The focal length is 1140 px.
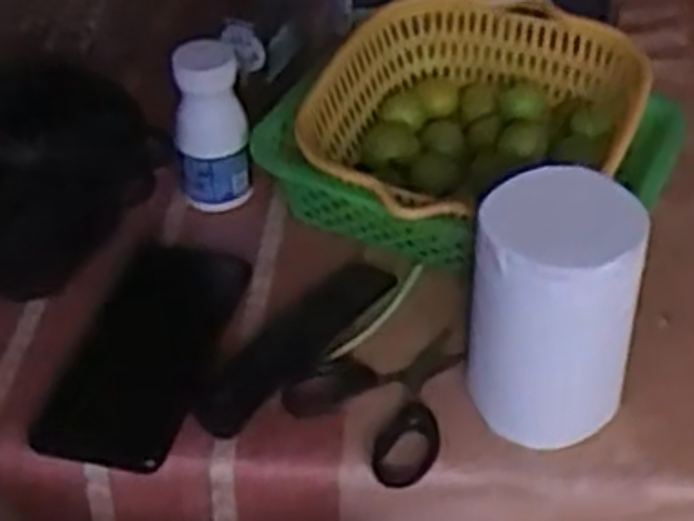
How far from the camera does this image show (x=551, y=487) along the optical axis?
600 millimetres

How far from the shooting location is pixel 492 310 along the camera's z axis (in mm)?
563

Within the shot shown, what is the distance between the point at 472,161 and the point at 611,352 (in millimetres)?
191

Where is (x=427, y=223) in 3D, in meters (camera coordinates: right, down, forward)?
(0.048, -0.023, 0.685)

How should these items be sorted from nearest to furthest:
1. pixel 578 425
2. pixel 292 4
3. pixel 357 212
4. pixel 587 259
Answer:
1. pixel 587 259
2. pixel 578 425
3. pixel 357 212
4. pixel 292 4

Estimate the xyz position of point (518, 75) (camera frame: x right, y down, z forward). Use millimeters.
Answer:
(117, -126, 769)

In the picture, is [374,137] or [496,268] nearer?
[496,268]

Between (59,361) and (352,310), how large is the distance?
0.575 feet

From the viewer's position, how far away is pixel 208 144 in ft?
2.390

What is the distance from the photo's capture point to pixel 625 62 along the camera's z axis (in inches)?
29.06

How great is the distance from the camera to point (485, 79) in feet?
2.578

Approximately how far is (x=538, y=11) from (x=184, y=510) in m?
0.387

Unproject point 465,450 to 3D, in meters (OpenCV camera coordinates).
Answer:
(0.062, 0.100, 0.607)

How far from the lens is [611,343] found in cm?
57.0

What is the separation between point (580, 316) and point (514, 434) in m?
0.091

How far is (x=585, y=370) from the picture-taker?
1.909 ft

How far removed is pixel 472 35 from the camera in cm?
77.0

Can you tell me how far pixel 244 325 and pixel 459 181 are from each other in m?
0.164

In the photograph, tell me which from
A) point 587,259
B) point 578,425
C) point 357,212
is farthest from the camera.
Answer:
point 357,212

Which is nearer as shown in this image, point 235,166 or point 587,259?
point 587,259

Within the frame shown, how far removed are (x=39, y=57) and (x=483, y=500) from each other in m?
0.477

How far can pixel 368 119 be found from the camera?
2.481ft
